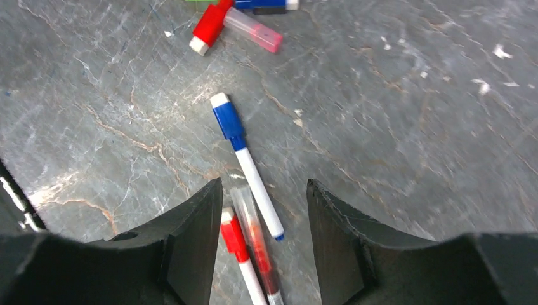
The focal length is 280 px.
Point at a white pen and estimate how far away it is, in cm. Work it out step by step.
Location: (224, 112)
Edge pixels: (217, 94), (282, 239)
Span in the image = sqrt((282 - 217)**2 + (239 - 94)**2) = 159 px
Actual span ~ 11.1 cm
Distance = focal length * actual span / span in the image = 280 * 11.1 / 159 = 19.5 cm
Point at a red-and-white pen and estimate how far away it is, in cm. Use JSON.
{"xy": [230, 228], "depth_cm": 19.3}
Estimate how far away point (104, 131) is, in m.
0.201
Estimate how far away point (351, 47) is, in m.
0.187
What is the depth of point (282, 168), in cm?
19.8
